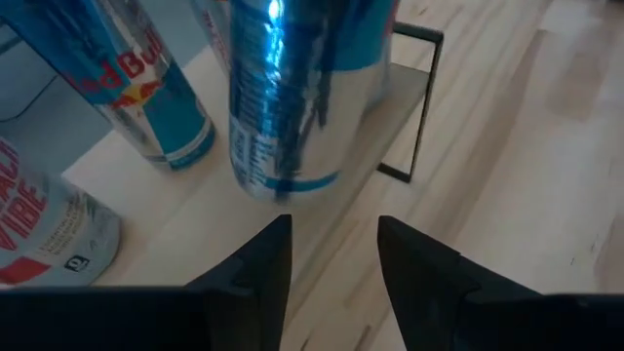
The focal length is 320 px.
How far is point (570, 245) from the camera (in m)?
0.290
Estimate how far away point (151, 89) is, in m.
0.167
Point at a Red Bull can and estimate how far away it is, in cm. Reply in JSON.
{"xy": [94, 37], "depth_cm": 13.5}
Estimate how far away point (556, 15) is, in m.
0.458
